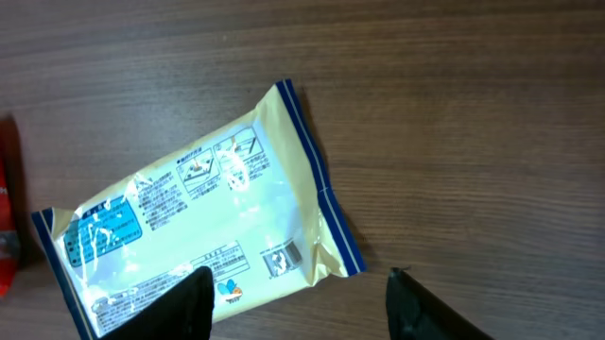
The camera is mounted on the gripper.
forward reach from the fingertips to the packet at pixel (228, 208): 10cm
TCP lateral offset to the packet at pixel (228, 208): 5cm to the left
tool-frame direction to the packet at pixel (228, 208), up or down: down
